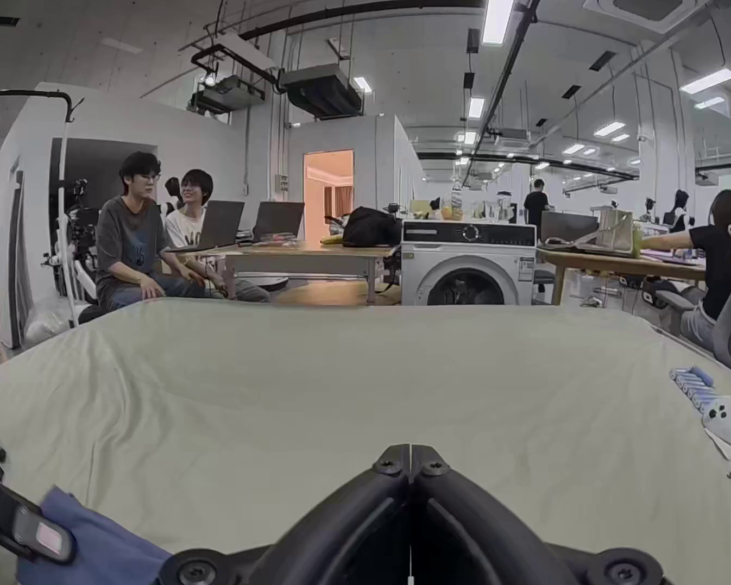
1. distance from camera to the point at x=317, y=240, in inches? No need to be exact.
60 in
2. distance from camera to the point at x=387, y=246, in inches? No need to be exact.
50 in
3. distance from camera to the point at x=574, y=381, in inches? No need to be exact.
18 in
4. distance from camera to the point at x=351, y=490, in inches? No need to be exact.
3 in
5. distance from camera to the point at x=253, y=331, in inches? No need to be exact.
31 in
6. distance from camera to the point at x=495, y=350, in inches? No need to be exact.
24 in
